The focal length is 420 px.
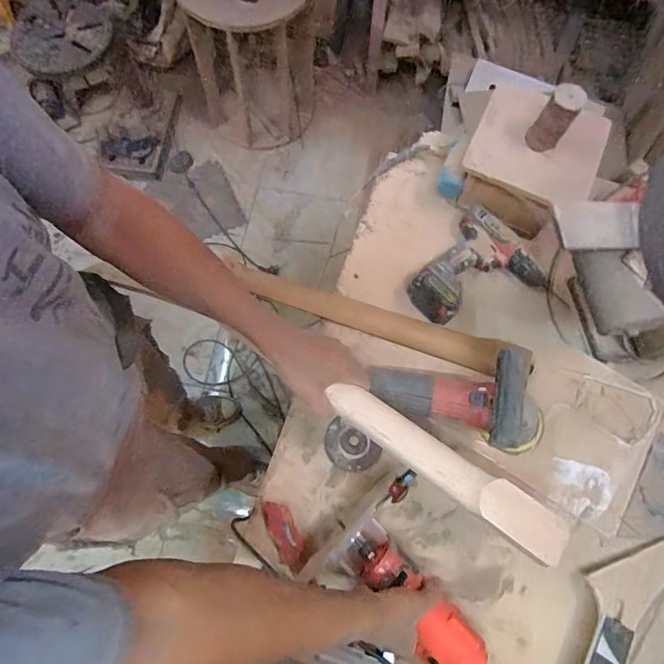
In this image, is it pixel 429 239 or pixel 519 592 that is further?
pixel 429 239

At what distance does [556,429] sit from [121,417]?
2.061ft

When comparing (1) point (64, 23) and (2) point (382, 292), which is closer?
(2) point (382, 292)

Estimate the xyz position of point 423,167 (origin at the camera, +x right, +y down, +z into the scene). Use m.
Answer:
(0.173, -0.310, 0.800)

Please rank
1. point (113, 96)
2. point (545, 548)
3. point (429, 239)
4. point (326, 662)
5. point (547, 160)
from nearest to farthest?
point (545, 548) → point (326, 662) → point (547, 160) → point (429, 239) → point (113, 96)

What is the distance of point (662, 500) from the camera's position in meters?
0.63

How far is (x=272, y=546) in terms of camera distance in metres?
0.60

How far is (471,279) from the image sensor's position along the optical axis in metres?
0.74

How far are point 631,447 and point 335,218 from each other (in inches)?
45.98

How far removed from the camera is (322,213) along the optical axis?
159.4cm

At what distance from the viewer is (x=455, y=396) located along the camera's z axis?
0.60 m

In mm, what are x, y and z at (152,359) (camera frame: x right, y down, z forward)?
(-317, 49, 750)

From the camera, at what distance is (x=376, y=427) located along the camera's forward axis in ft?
1.73

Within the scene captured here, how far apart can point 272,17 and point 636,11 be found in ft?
3.65

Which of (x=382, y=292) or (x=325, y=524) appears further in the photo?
(x=382, y=292)

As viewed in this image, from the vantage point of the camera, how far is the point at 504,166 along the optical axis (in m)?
0.68

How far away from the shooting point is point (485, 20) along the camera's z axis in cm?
148.4

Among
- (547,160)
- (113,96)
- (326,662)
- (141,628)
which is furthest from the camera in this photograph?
(113,96)

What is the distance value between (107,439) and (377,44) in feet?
5.65

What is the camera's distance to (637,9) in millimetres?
1298

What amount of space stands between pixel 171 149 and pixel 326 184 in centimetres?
61.5

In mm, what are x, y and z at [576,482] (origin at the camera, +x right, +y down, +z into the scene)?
(368, 227, 640)

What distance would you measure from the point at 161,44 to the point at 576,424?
5.745ft
